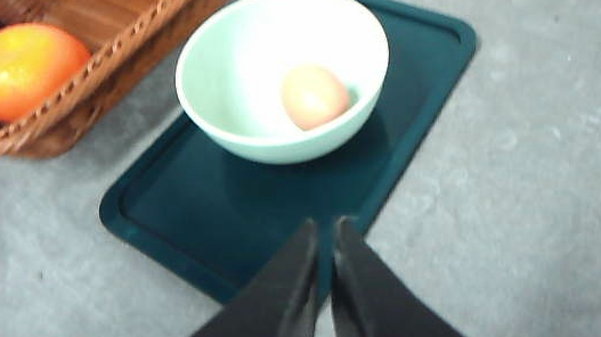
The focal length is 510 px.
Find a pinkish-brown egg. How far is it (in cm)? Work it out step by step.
Location: (314, 96)
Edge pixels: (285, 107), (339, 81)
Size in pixels = sqrt((339 - 285)^2 + (107 - 81)^2) = 60 px
Physical size: about 4.1 cm
Distance from the camera = focal length * physical size / size in pixels = 510 * 4.1 / 60 = 34.9 cm
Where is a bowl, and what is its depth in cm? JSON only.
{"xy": [233, 80], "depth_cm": 35.9}
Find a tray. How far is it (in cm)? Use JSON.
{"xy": [233, 218], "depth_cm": 32.4}
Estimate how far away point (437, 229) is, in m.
0.31
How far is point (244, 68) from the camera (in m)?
0.36
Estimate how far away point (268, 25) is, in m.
0.36
